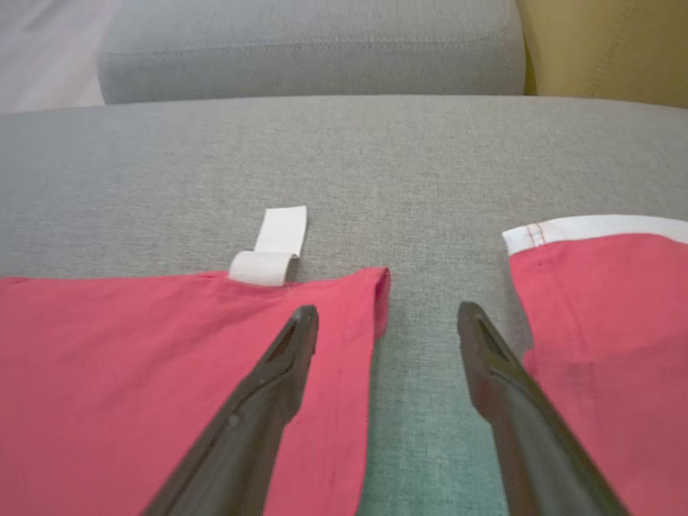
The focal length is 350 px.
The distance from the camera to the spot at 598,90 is 354 millimeters.
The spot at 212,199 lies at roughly 223 millimeters from the camera.
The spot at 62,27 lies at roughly 1376 millimeters from the camera.
